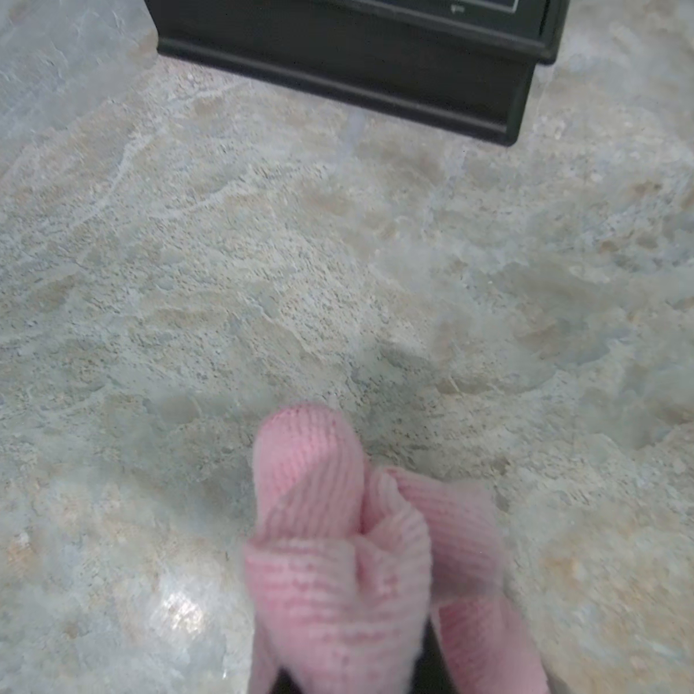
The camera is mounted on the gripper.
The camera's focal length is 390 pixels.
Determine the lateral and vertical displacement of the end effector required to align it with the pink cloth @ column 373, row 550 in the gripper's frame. 3 mm to the right, 27 mm up.
